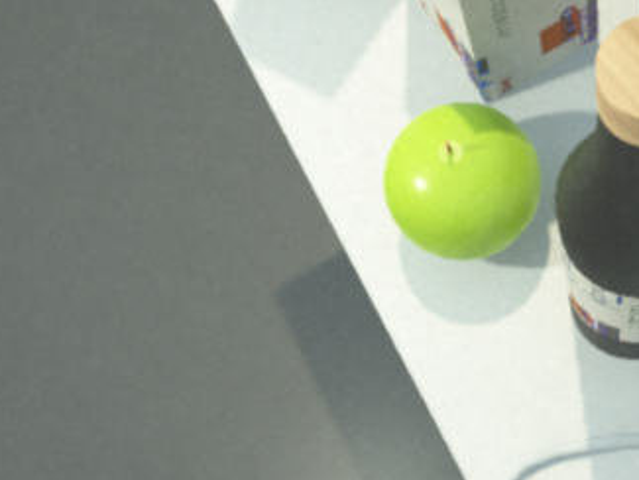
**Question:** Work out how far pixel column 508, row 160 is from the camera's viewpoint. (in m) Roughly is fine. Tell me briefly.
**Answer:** Depth: 0.40 m.

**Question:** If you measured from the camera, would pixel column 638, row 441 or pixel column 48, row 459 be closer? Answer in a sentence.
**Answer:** Pretty sure it's pixel column 638, row 441.

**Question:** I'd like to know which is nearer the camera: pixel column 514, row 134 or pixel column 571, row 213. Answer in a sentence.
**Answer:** I'd say pixel column 571, row 213.

